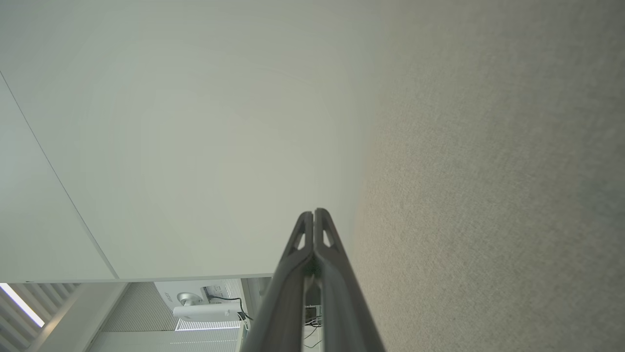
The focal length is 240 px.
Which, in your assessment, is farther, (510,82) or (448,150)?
(448,150)

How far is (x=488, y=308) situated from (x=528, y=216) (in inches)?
2.72

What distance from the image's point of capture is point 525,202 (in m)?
0.128

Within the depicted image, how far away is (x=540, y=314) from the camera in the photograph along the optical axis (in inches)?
4.80

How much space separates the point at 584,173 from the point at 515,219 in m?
0.041

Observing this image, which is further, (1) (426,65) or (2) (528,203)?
(1) (426,65)

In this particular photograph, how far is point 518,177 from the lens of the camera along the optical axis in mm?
131

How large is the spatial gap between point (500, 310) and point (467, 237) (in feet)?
0.158

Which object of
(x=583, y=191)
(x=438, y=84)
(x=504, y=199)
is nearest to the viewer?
(x=583, y=191)

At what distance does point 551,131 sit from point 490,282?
96 millimetres

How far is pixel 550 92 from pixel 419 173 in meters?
0.122

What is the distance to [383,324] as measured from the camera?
1.077 ft

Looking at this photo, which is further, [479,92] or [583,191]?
[479,92]

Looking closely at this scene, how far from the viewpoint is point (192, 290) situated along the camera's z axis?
1.224m

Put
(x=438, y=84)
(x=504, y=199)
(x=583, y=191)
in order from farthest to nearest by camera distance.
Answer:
(x=438, y=84) > (x=504, y=199) > (x=583, y=191)

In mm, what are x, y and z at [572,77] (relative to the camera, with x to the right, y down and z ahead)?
(118, -54, 103)

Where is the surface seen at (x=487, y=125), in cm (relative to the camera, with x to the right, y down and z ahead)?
(11.2, -4.5, 15.2)

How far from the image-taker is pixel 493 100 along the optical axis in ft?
0.478

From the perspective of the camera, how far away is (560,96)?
108 mm

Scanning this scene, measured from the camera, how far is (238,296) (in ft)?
4.200

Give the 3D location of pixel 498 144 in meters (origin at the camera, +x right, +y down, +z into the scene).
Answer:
(0.113, -0.031, 0.143)

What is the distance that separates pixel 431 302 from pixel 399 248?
0.229 ft

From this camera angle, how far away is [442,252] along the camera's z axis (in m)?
0.198
